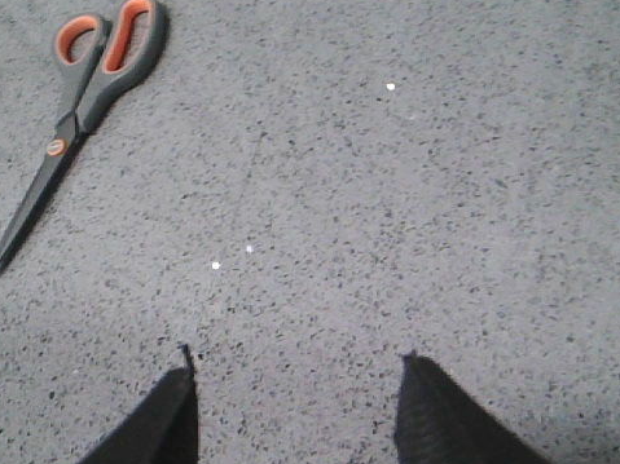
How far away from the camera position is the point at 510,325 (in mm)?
251

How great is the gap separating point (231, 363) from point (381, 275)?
76mm

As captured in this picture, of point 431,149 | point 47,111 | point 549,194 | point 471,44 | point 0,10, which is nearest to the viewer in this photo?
point 549,194

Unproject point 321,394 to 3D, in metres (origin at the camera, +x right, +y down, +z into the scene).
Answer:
(0.005, 0.067, 0.258)

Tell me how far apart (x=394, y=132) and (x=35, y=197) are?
0.655ft

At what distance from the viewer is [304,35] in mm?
366

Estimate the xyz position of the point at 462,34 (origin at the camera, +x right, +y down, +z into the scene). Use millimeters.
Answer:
(79, -103, 334)

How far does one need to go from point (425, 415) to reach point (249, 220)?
22.4cm

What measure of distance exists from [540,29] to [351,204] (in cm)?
13.1

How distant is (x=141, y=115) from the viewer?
37.0 cm

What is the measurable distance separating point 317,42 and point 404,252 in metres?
0.15

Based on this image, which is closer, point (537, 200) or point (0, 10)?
point (537, 200)

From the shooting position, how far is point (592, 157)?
0.28 m

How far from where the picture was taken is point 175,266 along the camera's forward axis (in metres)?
0.31

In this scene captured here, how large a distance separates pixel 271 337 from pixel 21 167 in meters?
0.20

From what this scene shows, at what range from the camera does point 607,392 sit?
0.23 m

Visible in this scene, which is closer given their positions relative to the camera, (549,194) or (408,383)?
(408,383)

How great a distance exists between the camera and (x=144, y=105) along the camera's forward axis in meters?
0.37

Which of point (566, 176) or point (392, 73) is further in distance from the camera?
point (392, 73)

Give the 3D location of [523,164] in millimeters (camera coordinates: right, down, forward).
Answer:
(95, -30, 285)

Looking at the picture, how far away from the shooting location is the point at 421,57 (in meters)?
0.33

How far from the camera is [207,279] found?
0.988 feet

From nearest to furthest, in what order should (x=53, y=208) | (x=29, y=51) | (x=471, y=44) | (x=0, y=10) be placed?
(x=471, y=44) < (x=53, y=208) < (x=29, y=51) < (x=0, y=10)
